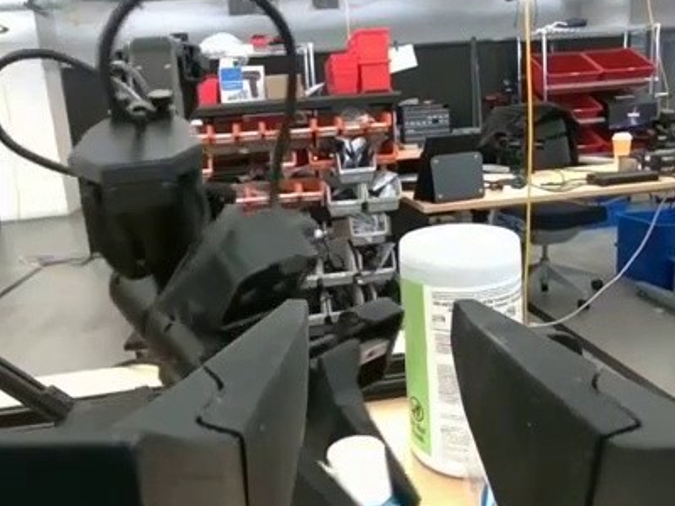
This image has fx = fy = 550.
[INFO] Up/down to aim the jaws at the white cap at pixel <355, 452> (camera frame): down
[INFO] end effector to the white cap at pixel <355, 452> axial: 8.3 cm
